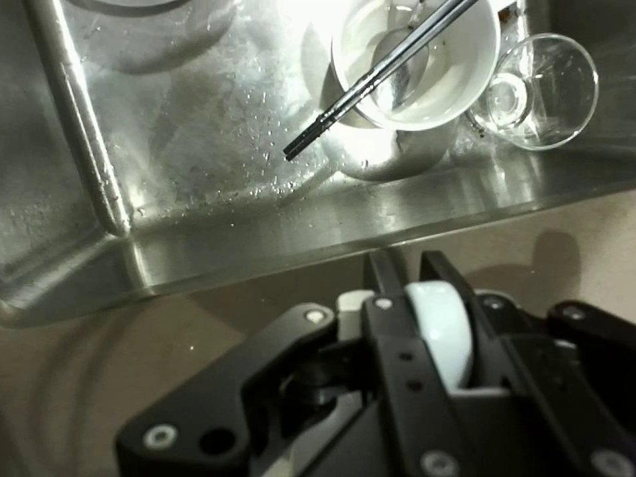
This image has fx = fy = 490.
Operator: What distance is the point at (x=79, y=267) from the camera at (m)? Just the number.
Robot: 0.327
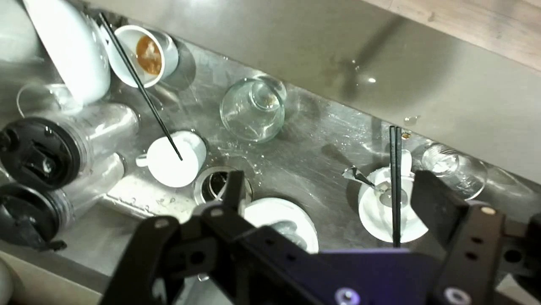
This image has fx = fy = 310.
Operator: What distance is the point at (x=101, y=110) from the camera at (m)? Just the number.
Robot: 0.483
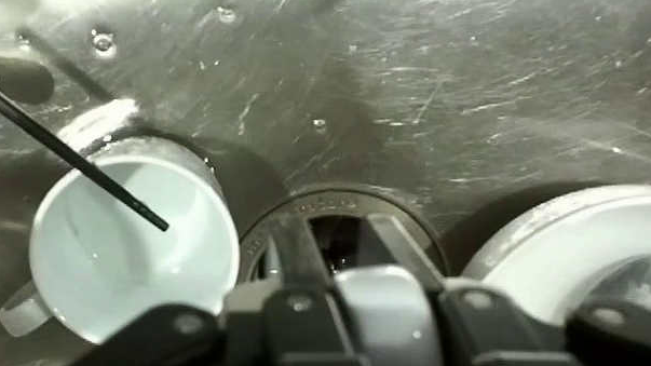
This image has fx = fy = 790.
Operator: What distance is the point at (x=327, y=144) from the camera at (m)? Just the number.
Robot: 0.389
